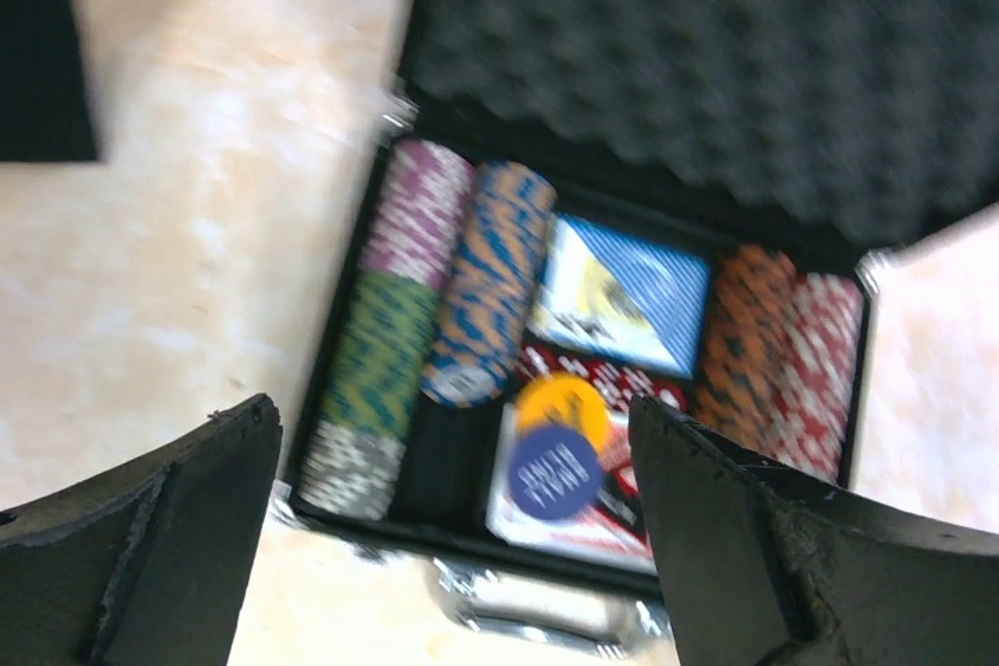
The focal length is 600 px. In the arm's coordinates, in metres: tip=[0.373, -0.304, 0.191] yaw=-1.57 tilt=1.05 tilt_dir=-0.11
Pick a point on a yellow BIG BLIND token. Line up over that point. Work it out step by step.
Yellow BIG BLIND token: pixel (562, 401)
Where the gripper would land: (399, 423)
Error right in the picture ≈ 0.083 m
Error up in the picture ≈ 0.012 m
Picture right, in the arm's axes = (cos(yaw), sin(yaw)) = (cos(-1.57), sin(-1.57)) = (0.001, -1.000)
Picture up, in the arm's axes = (-sin(yaw), cos(yaw)) = (1.000, 0.001)
Move = error right * picture right + error up * picture up = 0.083 * (0.001, -1.000) + 0.012 * (1.000, 0.001) = (0.012, -0.083) m
Target = tip + move = (0.373, -0.304) + (0.012, -0.083) = (0.385, -0.387) m
Distance to move = sqrt(0.012^2 + (-0.083)^2) = 0.084 m
Lined up already (within 0.02 m)? 0.084 >= 0.02, so no
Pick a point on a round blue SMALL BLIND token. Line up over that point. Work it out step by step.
Round blue SMALL BLIND token: pixel (554, 471)
Where the gripper would land: (399, 423)
Error right in the picture ≈ 0.076 m
Error up in the picture ≈ -0.022 m
Picture right, in the arm's axes = (cos(yaw), sin(yaw)) = (cos(-1.57), sin(-1.57)) = (0.001, -1.000)
Picture up, in the arm's axes = (-sin(yaw), cos(yaw)) = (1.000, 0.001)
Move = error right * picture right + error up * picture up = 0.076 * (0.001, -1.000) + (-0.022) * (1.000, 0.001) = (-0.022, -0.076) m
Target = tip + move = (0.373, -0.304) + (-0.022, -0.076) = (0.351, -0.380) m
Distance to move = sqrt((-0.022)^2 + (-0.076)^2) = 0.079 m
Lined up already (within 0.02 m)? 0.079 >= 0.02, so no
